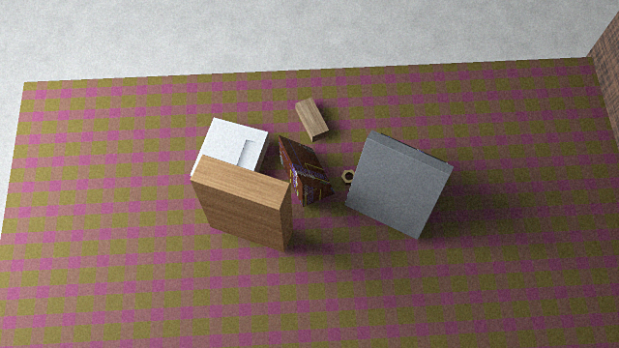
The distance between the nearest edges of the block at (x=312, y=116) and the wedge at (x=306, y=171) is 1.0 cm.
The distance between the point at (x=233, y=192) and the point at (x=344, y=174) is 22.5 cm.
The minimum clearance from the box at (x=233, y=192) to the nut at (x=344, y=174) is 9.9 cm.
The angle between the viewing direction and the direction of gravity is 24°.
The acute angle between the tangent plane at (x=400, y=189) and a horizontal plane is 67°.
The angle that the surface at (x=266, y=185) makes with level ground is 0°.
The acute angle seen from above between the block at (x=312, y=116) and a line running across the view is 66°.
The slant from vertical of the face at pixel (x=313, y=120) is 90°.
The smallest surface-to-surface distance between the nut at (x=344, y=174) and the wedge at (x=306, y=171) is 1.7 cm.
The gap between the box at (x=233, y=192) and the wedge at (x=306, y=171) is 3.6 cm.
